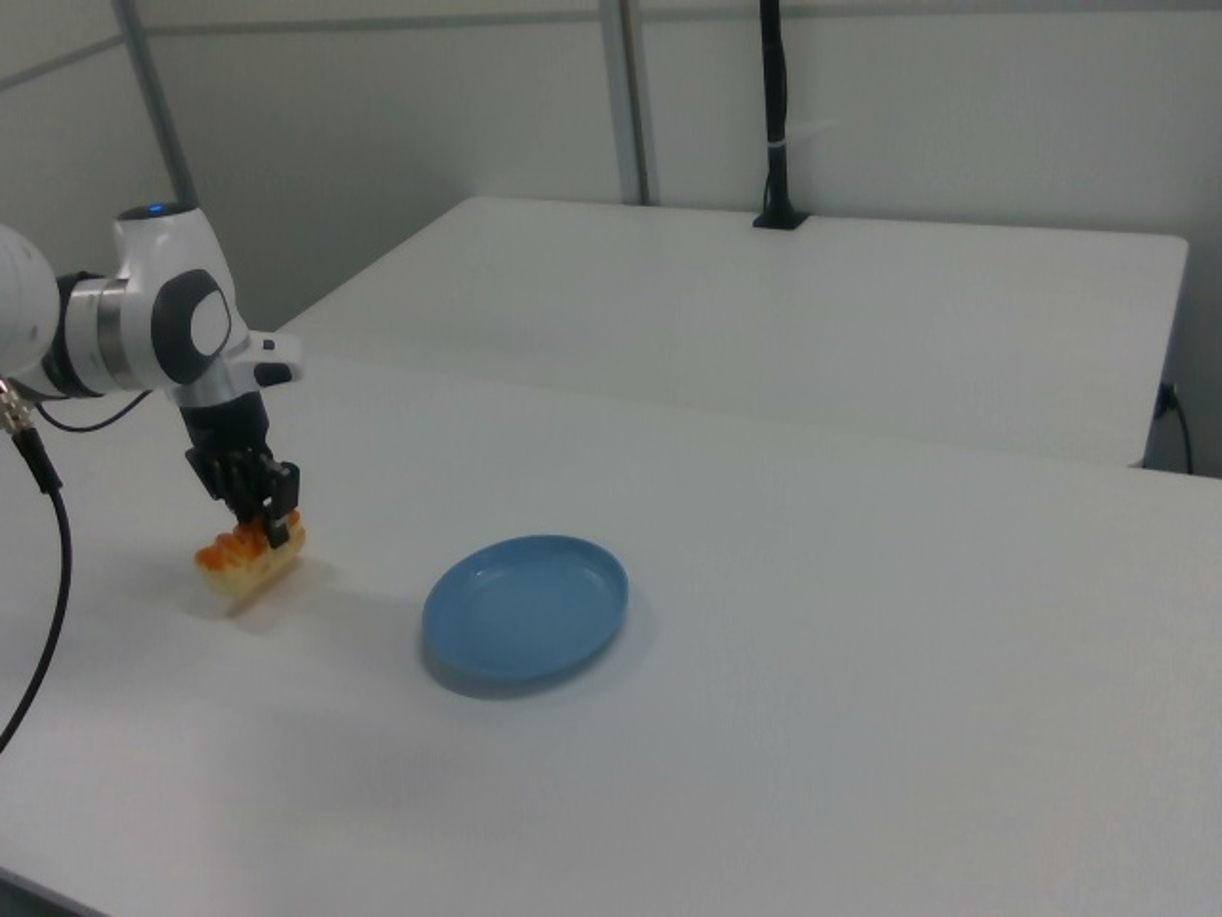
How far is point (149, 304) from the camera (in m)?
0.94
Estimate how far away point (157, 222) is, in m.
0.99
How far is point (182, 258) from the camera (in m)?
1.00
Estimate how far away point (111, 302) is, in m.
0.95
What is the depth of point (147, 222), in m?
0.99
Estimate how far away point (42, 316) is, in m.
0.75
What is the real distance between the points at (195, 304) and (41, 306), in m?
0.22
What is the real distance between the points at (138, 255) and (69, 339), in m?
0.09
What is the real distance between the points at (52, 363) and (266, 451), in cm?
23.2
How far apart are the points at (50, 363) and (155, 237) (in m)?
0.14
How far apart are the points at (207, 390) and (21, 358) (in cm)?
32.1
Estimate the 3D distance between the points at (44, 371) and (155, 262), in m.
0.13
